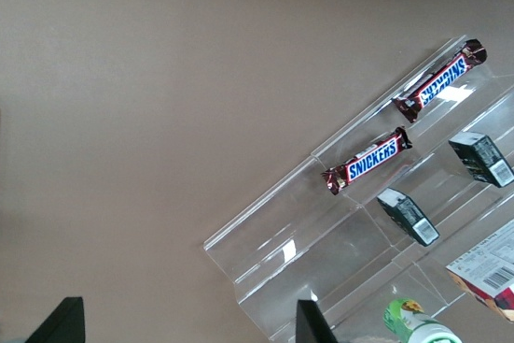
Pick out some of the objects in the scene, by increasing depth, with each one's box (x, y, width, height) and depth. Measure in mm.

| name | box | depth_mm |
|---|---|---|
| small black box | [377, 188, 62, 59] | 466 |
| snickers candy bar | [322, 127, 89, 67] | 531 |

